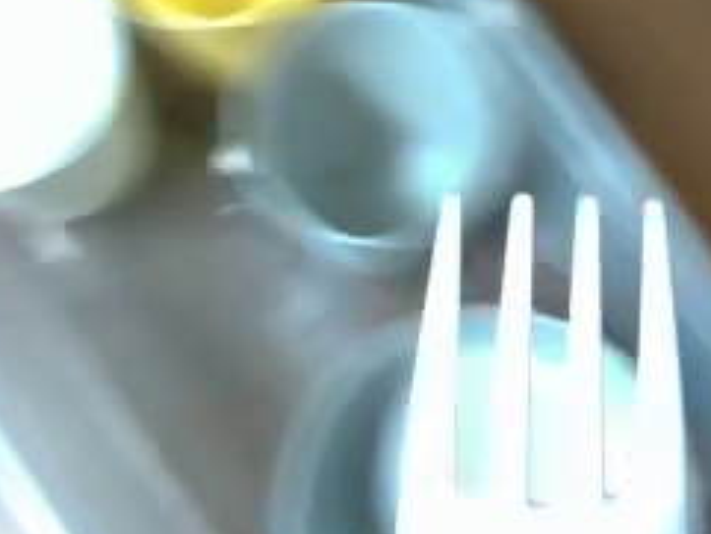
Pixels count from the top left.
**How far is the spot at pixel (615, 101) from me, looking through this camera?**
Roughly 377 mm from the viewpoint.

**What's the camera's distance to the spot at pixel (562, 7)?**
Around 386 mm.

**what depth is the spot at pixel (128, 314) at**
The camera is 371 mm from the spot at pixel (128, 314).

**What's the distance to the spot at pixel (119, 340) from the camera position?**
Its depth is about 369 mm.

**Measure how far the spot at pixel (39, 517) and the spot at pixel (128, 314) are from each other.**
approx 77 mm

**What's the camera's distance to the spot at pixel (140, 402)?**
Looks like 364 mm.

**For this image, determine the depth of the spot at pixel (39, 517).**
The depth is 359 mm.

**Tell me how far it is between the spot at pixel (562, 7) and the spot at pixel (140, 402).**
roughly 225 mm

